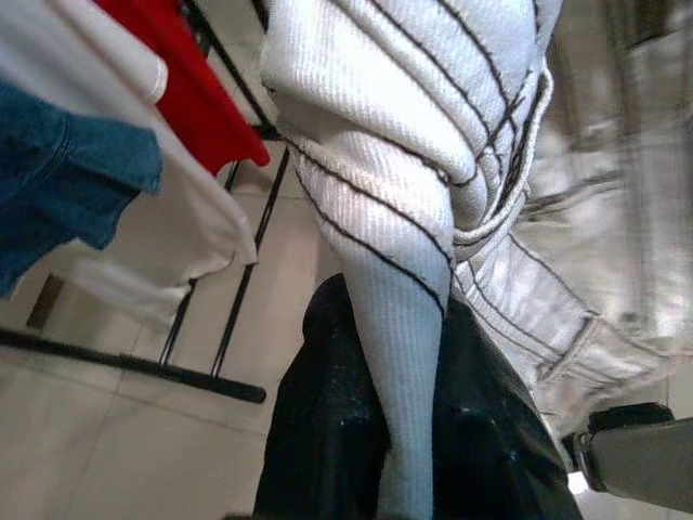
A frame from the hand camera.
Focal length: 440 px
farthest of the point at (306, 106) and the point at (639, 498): The point at (639, 498)
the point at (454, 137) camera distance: 6.2 centimetres
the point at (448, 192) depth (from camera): 6.4 centimetres
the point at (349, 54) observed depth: 5.9 centimetres
